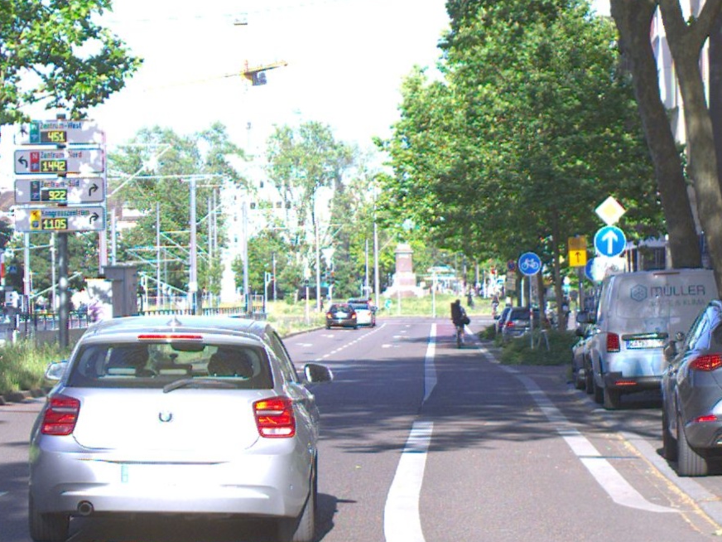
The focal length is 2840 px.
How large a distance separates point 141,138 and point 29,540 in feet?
130

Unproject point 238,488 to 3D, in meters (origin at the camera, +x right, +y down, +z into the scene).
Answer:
(-0.71, 1.25, 16.39)

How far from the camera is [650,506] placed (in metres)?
21.5

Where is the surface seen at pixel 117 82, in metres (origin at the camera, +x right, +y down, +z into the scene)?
(-4.27, -3.29, 49.76)

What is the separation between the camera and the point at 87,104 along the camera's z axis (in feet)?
165

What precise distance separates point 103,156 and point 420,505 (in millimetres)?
36423

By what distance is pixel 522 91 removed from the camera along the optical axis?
77176 millimetres

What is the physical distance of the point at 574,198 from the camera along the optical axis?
246 ft

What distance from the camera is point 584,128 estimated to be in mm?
79464

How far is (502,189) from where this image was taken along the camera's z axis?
7718 centimetres

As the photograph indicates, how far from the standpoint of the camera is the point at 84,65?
5091 centimetres

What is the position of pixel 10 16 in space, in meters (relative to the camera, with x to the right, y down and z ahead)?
(-6.05, -4.35, 48.81)

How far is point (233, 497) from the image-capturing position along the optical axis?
16.4 meters

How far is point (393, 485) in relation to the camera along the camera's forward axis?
23.5 m

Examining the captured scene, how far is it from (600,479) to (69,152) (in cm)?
3337
